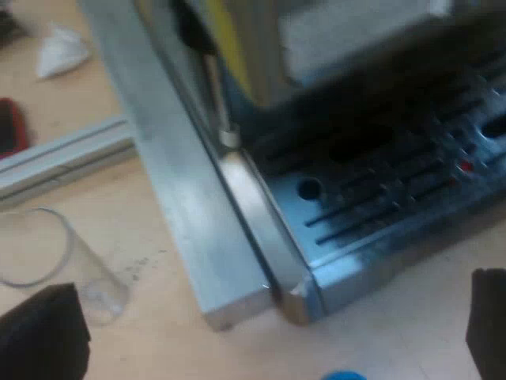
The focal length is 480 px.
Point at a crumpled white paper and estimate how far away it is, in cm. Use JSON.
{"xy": [62, 52], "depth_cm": 50.0}
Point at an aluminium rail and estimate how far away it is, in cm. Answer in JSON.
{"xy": [181, 214], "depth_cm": 36.4}
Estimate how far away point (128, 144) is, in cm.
44.1
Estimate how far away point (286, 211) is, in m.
0.349
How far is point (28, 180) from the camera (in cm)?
42.9
